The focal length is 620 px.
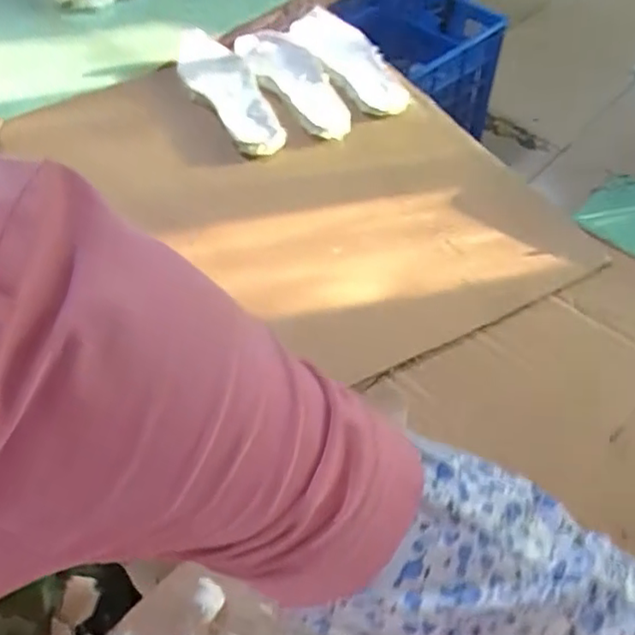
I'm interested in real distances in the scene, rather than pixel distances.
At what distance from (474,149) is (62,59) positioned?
633 mm

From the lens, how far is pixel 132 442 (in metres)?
0.16

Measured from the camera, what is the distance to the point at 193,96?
86.4 cm

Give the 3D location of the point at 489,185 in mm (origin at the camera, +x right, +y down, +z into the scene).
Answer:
(207, -159, 750)

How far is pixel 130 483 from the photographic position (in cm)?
17.0

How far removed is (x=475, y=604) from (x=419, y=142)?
2.210 feet

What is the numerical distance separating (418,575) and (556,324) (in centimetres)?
46.0

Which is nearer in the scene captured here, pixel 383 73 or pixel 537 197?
pixel 537 197

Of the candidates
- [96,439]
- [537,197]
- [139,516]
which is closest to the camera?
[96,439]

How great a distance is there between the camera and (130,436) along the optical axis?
6.39 inches

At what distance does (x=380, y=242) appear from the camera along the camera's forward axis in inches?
28.13

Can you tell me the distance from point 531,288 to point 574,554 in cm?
45.9

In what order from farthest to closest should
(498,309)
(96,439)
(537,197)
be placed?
(537,197) → (498,309) → (96,439)

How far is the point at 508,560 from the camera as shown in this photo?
0.707 ft

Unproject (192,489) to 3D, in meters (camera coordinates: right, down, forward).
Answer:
(-0.035, 0.049, 0.177)

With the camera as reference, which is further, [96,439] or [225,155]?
[225,155]

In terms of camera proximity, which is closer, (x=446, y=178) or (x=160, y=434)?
(x=160, y=434)

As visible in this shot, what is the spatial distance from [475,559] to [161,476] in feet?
0.36

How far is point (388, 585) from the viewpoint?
0.20 metres

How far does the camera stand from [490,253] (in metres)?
0.68

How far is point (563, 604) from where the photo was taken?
0.21m

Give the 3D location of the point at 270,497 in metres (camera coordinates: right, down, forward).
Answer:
(-0.014, 0.054, 0.188)

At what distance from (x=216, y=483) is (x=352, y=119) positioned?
2.376 ft
